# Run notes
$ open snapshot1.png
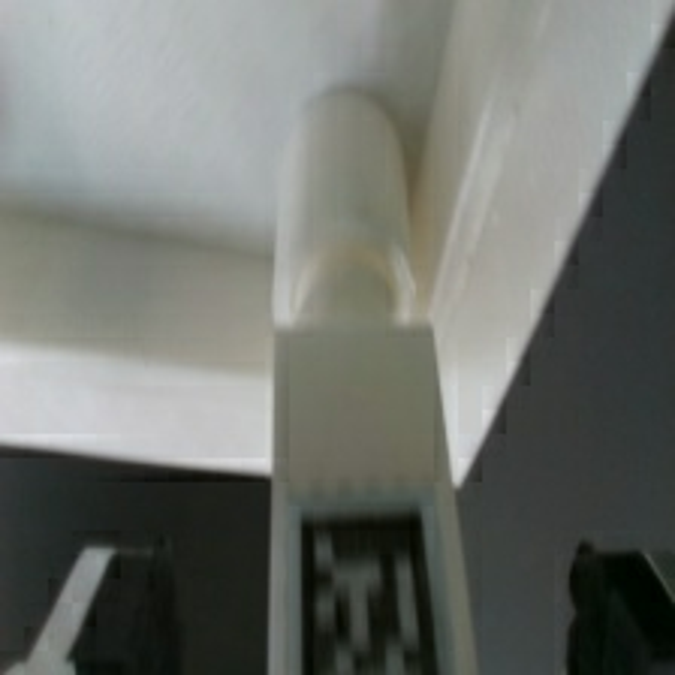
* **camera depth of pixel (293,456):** 8.2 cm
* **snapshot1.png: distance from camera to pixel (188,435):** 13.4 cm
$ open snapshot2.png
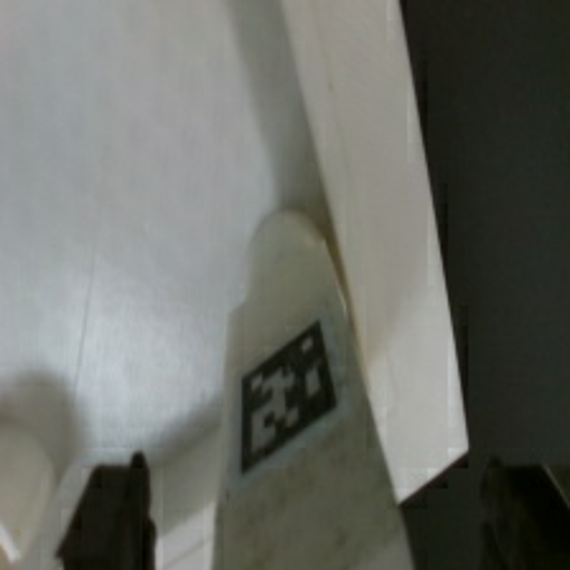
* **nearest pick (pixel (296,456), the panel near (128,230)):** pixel (296,456)
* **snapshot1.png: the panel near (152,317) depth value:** 12.4 cm
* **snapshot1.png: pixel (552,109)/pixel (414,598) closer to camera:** pixel (414,598)
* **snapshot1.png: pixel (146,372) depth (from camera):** 12.0 cm
